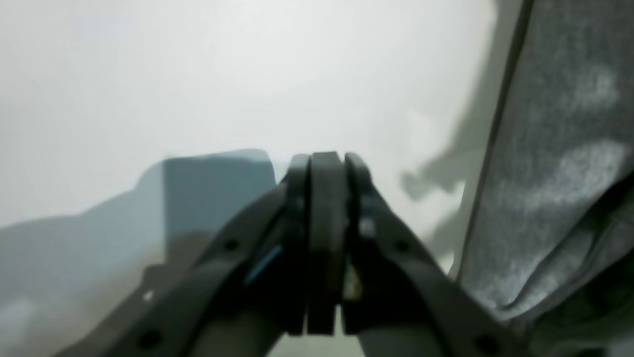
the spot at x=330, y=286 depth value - 9.6 cm.
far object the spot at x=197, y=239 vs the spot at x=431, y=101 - The spot at x=431, y=101.
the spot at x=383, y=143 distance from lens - 18.3 cm.
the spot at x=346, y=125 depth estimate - 17.4 cm.
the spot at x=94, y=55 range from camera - 13.3 cm.
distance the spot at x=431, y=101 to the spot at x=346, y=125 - 4.5 cm.
